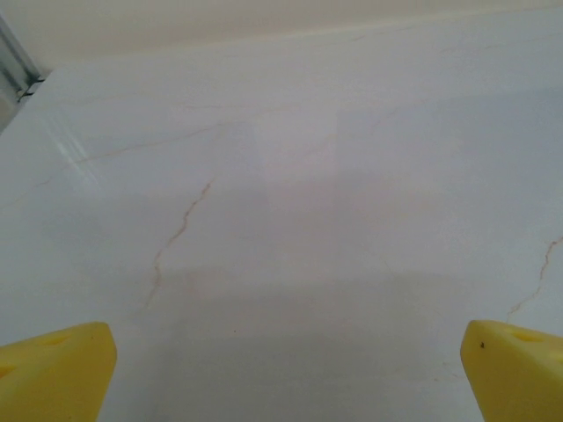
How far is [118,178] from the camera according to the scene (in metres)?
0.257

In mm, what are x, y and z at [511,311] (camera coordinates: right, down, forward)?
(111, 50, 165)

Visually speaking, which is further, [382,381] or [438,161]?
[438,161]

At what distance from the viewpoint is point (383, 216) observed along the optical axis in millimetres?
210

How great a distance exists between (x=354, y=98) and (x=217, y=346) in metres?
0.223

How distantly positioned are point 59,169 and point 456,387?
0.988 feet

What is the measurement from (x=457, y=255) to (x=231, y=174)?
15.3cm

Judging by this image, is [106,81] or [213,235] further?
[106,81]

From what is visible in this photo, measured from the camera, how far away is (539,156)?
0.752ft

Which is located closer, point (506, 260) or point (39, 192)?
point (506, 260)

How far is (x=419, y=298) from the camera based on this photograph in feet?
0.572

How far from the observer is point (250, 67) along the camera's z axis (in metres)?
0.346

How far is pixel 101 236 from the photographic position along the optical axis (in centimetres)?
22.3

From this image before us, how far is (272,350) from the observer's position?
0.165 m

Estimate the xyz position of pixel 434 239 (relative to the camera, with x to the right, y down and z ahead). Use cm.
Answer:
(8.6, 1.7, 19.6)

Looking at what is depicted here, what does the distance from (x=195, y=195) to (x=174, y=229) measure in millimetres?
30

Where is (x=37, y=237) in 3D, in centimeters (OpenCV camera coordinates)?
(-16.3, 1.9, 22.7)

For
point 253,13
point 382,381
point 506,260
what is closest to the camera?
point 382,381

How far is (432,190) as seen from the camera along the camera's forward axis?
0.219 m

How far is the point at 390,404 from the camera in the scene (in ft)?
0.478

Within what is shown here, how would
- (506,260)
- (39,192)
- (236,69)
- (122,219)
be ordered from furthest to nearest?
1. (236,69)
2. (39,192)
3. (122,219)
4. (506,260)

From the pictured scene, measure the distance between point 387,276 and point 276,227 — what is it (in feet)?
0.232

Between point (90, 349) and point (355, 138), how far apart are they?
8.63 inches
